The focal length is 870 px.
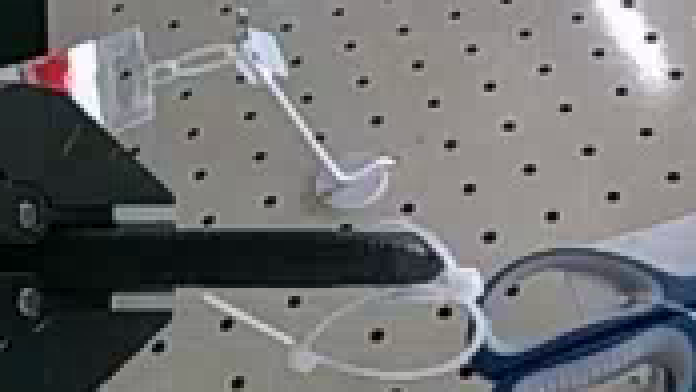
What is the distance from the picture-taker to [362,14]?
48.5 centimetres

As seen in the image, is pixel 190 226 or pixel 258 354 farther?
pixel 190 226

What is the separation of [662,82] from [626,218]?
0.282 ft

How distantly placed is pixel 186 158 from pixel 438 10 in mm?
152

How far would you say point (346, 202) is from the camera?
402 mm

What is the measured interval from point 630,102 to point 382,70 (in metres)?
0.127

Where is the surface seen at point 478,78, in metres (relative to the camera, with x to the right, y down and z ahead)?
(0.066, -0.059, 0.435)

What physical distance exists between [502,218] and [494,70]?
93 millimetres

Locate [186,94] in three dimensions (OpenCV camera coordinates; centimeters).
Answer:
(-8.0, -5.2, 47.4)

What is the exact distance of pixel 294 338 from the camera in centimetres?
36.6

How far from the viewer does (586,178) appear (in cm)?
38.1

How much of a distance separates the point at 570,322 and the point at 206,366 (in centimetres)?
16.8

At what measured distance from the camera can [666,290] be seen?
0.237m

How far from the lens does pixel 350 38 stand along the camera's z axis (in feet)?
1.555

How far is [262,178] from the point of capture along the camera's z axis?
424mm

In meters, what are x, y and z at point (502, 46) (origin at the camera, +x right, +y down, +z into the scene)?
(0.080, -0.077, 0.445)

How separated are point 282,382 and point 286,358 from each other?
1.1 centimetres

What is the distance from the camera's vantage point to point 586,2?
0.454 metres

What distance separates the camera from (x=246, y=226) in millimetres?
408
